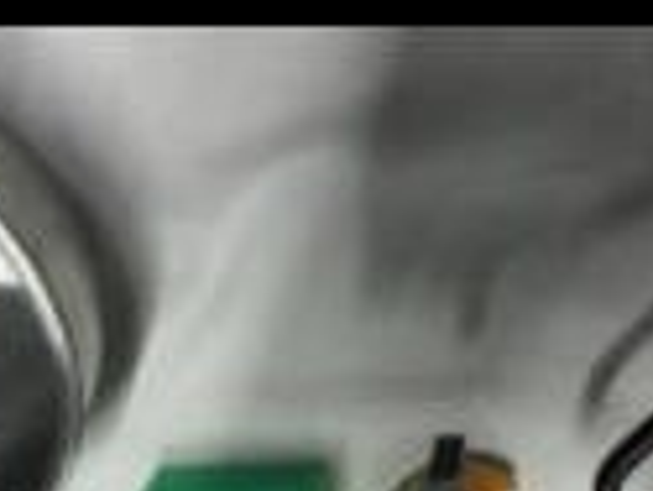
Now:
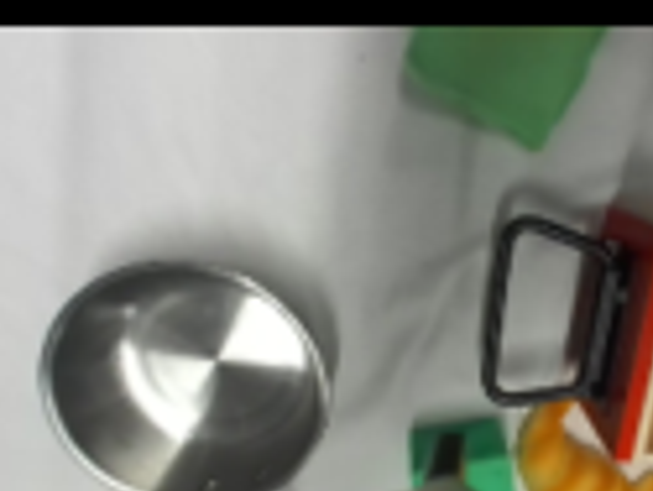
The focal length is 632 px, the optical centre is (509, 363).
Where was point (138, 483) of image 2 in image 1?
out of view
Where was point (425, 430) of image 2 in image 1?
[183, 479]
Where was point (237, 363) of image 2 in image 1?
out of view
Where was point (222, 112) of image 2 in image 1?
out of view
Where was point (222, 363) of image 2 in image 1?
out of view
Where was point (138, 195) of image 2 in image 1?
out of view
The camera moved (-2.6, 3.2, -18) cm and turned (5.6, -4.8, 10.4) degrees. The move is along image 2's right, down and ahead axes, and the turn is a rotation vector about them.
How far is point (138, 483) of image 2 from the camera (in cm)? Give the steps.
Same point in image 1: out of view, so can't triangulate
Depth by eye ≈ 33.1 cm
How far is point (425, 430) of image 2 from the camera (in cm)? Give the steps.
Same point in image 1: (183, 479)
Lens distortion: small
With the camera's turn undone = (183, 479) rotated by (-5.6, 4.8, -10.4) degrees = (271, 591)
Parallax in y = 591 - 430 = 161 px
Pixels from centre = 591 - 363 = 228 px
Depth = (focal length × move down - pixels from centre × move ahead) / parallax = (632 × 3.2 - 228 × (-18)) / 161 = (2022.4 - (-4104)) / 161 = 6126.4 / 161 = 38.1 cm
